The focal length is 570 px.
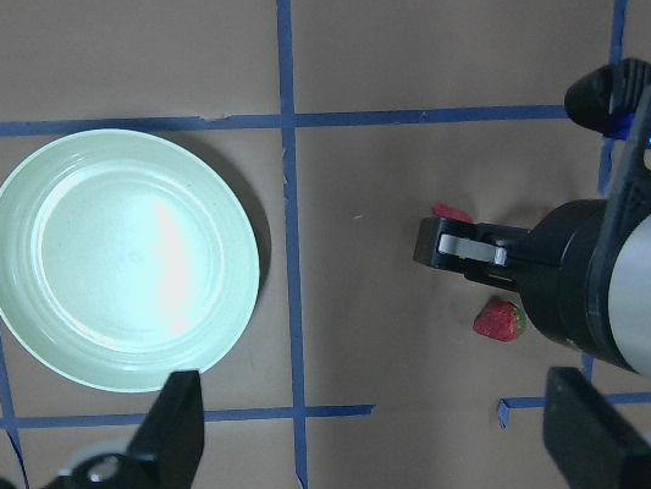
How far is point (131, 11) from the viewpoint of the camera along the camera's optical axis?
402 millimetres

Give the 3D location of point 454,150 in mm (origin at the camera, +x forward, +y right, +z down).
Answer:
(429, 98, -70)

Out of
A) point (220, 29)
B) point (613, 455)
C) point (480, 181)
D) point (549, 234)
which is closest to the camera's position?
point (613, 455)

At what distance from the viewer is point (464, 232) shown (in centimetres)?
30.2

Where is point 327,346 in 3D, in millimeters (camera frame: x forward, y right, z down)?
(465, 2, 83)

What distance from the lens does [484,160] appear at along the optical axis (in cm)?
43.1

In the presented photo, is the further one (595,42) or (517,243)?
(595,42)

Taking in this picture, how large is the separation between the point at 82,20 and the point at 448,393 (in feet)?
1.312

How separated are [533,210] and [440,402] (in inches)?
6.91

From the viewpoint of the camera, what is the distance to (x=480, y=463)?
492mm

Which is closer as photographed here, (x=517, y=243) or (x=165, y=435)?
(x=165, y=435)

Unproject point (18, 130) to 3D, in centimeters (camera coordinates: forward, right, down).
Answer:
(42.0, -22.5, -8.4)

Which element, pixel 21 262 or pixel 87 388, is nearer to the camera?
pixel 21 262

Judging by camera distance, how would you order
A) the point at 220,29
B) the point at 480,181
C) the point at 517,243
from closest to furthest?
the point at 517,243 → the point at 220,29 → the point at 480,181

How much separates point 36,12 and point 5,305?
21.2 cm

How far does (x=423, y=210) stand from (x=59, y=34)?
29.3 cm

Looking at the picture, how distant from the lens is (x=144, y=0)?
1.314 feet

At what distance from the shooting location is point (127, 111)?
1.372 ft

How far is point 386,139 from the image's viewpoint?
427 millimetres

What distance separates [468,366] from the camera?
1.543ft

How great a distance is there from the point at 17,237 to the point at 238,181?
169 mm

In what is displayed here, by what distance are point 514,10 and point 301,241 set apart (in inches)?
9.01

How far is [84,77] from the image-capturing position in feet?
1.352
